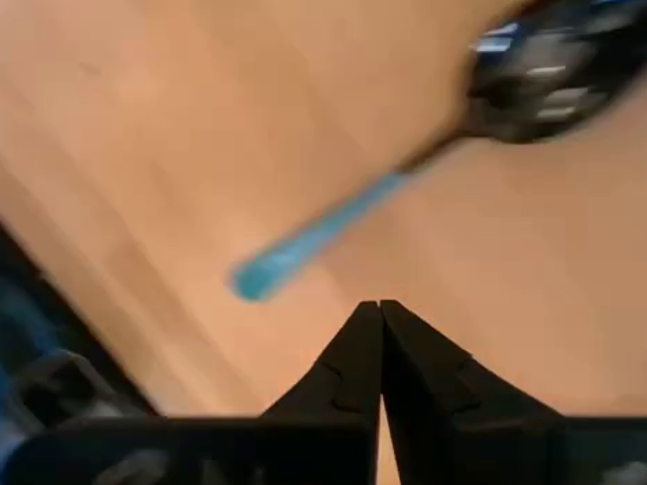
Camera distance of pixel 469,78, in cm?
about 14.7 centimetres
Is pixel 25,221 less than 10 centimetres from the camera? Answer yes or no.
no
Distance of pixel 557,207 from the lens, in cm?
about 15.7 centimetres
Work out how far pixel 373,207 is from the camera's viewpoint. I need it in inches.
about 7.3 inches
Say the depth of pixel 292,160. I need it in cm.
about 19.2 centimetres
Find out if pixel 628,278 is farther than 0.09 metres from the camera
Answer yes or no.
yes
